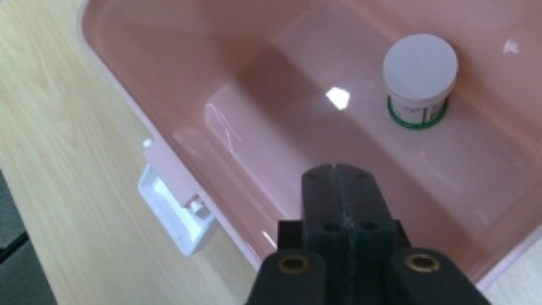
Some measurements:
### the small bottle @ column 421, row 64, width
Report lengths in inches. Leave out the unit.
1.4

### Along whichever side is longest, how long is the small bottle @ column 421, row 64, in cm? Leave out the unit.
6.0

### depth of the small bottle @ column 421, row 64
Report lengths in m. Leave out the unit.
0.228

